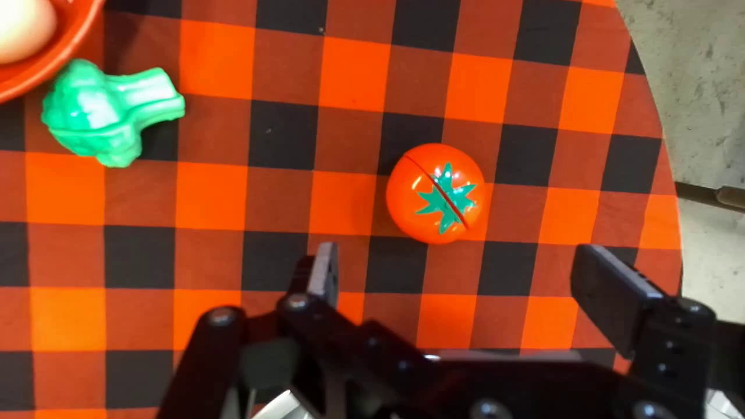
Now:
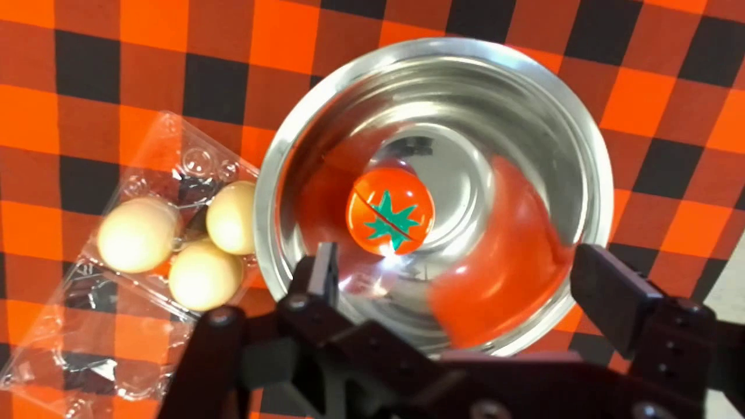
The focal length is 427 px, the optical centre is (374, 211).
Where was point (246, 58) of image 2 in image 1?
[169, 343]
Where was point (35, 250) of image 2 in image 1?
out of view
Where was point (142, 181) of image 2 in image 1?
out of view
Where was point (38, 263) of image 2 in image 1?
out of view
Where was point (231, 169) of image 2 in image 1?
out of view
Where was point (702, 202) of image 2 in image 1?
hidden
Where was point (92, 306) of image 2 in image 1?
out of view
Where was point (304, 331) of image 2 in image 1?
on the gripper
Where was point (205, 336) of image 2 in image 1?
on the gripper
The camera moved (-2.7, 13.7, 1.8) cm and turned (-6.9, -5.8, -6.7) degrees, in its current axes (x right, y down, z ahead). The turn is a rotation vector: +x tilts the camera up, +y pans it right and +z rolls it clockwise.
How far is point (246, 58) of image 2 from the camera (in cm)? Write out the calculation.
In image 1: (169, 343)
Lens distortion: small
Corrected for the turn = (169, 343) rotated by (6.9, 5.8, 6.7) degrees = (214, 264)
Parallax in y = 264 − 58 = 206 px
Pixels from centre = 264 − 211 = 53 px
Depth = (focal length × move down − pixels from centre × move ahead) / parallax = (427 × 13.7 − 53 × 1.8) / 206 = (5849.9 − 95.4) / 206 = 5754.5 / 206 = 27.9 cm
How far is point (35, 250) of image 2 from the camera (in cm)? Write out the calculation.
In image 1: out of view, so can't triangulate
Depth by eye ≈ 31.7 cm
